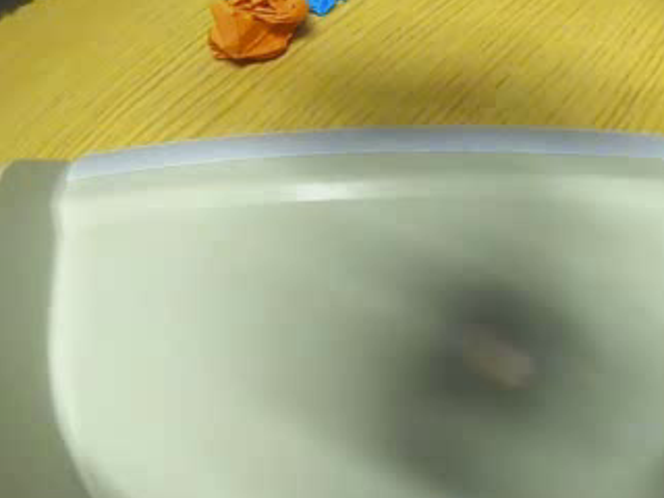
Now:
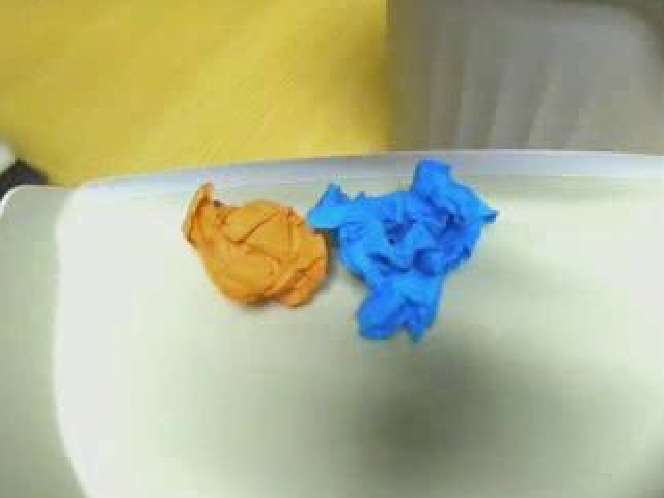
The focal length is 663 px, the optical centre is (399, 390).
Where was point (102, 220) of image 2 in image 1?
moved
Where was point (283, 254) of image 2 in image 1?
moved
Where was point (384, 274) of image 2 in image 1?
moved
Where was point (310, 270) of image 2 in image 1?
moved
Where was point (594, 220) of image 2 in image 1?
moved
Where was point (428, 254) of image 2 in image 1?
moved
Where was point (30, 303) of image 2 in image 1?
moved
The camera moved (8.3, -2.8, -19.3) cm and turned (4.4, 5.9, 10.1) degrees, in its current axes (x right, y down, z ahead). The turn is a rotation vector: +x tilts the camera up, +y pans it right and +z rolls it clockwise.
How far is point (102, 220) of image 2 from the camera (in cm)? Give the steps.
In image 1: it moved, so can't triangulate
Depth by eye ≈ 17.5 cm
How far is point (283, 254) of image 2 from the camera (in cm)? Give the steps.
In image 1: it moved, so can't triangulate
Depth by eye ≈ 17.0 cm
